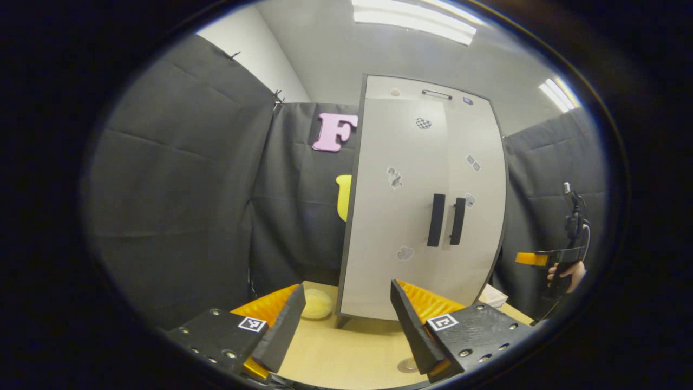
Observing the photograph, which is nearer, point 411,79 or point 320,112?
point 411,79

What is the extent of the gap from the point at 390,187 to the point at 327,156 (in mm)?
727

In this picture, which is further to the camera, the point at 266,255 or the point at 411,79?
the point at 266,255

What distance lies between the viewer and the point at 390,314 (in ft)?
1.546

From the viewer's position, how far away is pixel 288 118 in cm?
114.8

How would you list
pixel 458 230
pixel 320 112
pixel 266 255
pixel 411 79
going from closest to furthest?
1. pixel 458 230
2. pixel 411 79
3. pixel 266 255
4. pixel 320 112

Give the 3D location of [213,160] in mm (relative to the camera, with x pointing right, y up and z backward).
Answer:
(-698, 227, -697)

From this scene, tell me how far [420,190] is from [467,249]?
286mm

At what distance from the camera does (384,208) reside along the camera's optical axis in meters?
0.486

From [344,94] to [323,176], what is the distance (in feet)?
7.858

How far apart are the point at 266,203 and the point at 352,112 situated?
3.193 feet

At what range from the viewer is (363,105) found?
53.8 centimetres

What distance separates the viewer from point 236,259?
0.841 m

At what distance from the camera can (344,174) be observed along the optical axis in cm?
109.8

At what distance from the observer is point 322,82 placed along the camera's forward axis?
220.5 cm

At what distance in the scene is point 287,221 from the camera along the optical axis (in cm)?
104.1

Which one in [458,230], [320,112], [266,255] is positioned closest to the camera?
[458,230]

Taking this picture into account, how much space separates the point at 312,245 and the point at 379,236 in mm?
669

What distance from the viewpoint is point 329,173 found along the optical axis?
109.6cm

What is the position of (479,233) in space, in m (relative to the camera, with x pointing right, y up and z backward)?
(0.452, -0.136, -0.440)

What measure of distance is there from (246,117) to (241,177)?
46.4 cm

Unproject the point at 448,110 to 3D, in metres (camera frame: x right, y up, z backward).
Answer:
(0.374, 0.360, -0.472)

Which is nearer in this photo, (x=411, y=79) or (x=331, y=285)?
(x=411, y=79)
